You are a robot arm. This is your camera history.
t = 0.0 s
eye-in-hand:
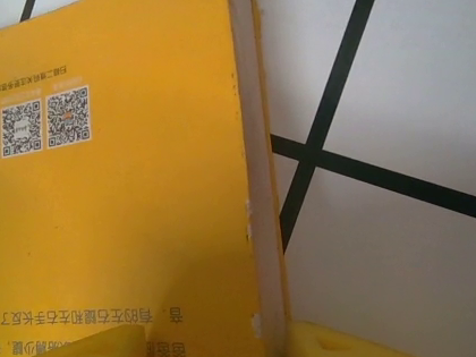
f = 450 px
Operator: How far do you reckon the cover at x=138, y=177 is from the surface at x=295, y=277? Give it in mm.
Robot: 41 mm
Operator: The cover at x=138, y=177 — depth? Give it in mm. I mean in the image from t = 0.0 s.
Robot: 98 mm
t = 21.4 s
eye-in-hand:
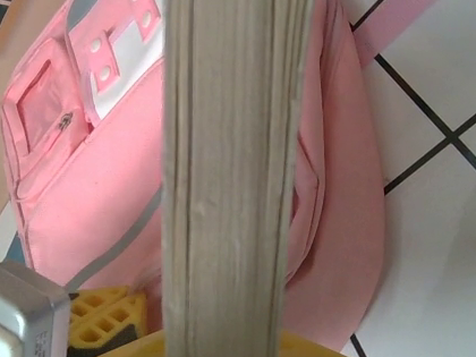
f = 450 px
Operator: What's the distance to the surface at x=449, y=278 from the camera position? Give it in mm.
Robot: 213 mm
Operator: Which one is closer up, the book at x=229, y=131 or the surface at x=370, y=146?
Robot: the book at x=229, y=131
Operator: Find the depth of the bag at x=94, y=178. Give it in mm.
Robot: 321 mm
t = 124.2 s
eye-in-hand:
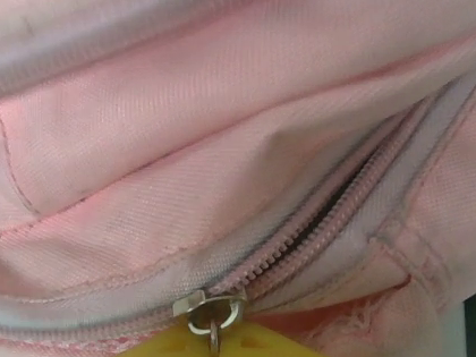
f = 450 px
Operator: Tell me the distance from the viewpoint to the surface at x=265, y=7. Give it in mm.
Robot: 99 mm
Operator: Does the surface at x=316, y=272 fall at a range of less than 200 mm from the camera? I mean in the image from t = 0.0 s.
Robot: yes
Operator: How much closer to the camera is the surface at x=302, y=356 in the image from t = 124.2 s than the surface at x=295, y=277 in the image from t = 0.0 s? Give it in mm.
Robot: 25 mm
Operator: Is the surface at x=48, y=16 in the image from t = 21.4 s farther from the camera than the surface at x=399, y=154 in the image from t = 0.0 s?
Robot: yes
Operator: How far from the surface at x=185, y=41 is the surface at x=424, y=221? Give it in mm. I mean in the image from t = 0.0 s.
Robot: 62 mm
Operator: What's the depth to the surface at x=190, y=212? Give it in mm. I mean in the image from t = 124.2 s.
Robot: 106 mm
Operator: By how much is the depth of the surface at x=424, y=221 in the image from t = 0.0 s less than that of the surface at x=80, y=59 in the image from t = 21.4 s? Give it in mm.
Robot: 300 mm
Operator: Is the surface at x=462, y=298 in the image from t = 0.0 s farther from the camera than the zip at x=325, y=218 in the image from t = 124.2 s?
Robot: no
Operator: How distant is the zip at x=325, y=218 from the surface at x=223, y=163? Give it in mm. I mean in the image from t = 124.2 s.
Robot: 29 mm
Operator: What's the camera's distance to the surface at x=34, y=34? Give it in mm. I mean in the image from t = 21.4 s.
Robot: 555 mm
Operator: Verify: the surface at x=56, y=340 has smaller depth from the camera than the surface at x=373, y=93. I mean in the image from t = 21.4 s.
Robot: yes
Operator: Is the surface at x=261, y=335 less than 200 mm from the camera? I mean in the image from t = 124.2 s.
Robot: yes
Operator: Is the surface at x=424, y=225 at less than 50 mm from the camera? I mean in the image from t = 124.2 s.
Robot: no
